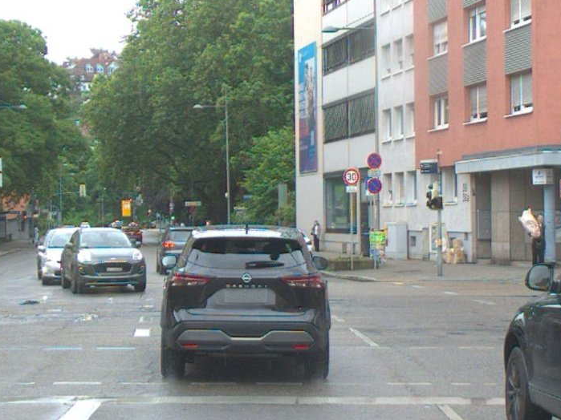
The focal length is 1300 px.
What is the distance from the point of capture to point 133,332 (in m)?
20.3

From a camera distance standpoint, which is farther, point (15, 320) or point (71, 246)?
point (71, 246)

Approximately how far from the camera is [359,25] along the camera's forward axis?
6272cm

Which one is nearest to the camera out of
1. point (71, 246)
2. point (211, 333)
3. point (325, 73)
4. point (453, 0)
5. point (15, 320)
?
point (211, 333)

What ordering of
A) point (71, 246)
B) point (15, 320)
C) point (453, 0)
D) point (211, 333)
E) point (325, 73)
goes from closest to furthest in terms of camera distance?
point (211, 333)
point (15, 320)
point (71, 246)
point (453, 0)
point (325, 73)

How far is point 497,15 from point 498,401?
33.7 m

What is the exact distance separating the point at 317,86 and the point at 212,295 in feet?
192

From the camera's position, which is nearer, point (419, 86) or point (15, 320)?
point (15, 320)

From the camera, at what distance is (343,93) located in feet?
216

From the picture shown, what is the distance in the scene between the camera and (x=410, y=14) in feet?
180

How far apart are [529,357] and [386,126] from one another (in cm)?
4949

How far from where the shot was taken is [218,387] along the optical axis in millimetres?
13332

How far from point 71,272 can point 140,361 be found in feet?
57.1

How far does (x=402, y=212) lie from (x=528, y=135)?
1457 cm

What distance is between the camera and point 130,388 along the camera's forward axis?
13.0 m

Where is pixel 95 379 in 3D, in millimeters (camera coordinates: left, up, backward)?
(1995, -1750, -13966)

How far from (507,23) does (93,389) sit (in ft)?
110

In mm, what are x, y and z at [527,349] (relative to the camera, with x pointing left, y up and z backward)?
(-1968, -1056, -10295)

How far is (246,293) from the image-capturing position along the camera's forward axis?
1296cm

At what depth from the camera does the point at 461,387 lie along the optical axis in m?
13.3

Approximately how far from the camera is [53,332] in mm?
20280

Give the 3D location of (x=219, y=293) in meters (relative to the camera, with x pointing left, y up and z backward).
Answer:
(0.61, -0.80, -12.91)

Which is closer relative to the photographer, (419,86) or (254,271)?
(254,271)
